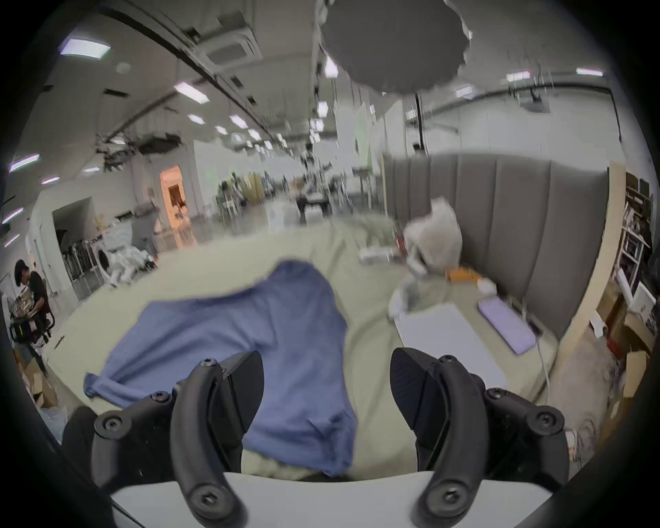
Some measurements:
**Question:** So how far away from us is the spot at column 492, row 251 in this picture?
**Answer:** Approx. 42 cm

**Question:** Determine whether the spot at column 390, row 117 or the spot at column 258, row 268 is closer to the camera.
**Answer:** The spot at column 258, row 268

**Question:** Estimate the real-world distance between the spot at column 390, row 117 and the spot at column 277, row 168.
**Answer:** Approx. 529 cm

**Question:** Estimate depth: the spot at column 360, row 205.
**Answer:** Approx. 439 cm

